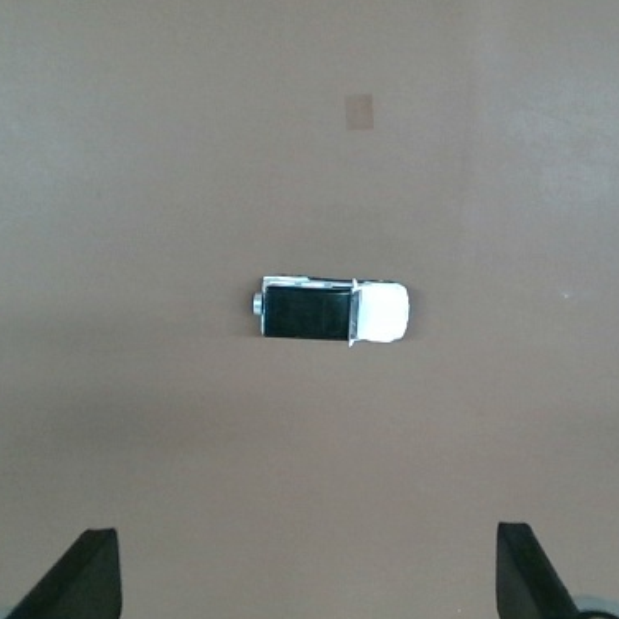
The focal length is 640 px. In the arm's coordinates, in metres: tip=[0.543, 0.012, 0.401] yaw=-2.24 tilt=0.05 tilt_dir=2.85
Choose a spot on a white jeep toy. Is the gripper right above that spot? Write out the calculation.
White jeep toy: at (331, 310)
Spot straight below the gripper: (331, 313)
Offset right in the picture ≈ 0.000 m
Offset up in the picture ≈ 0.003 m
Picture right, in the arm's axes = (cos(yaw), sin(yaw)) = (cos(-2.24), sin(-2.24)) = (-0.620, -0.784)
Picture up, in the arm's axes = (-sin(yaw), cos(yaw)) = (0.784, -0.620)
Move = offset right · picture right + offset up · picture up = 0.000 · (-0.620, -0.784) + 0.003 · (0.784, -0.620) = (0.002, -0.002) m
New position = tip + move = (0.543, 0.012) + (0.002, -0.002) = (0.545, 0.010) m
Length of the move = √(0.002² + (-0.002)²) = 0.003 m
Lined up (within 0.02 m)? 0.003 < 0.02, so yes
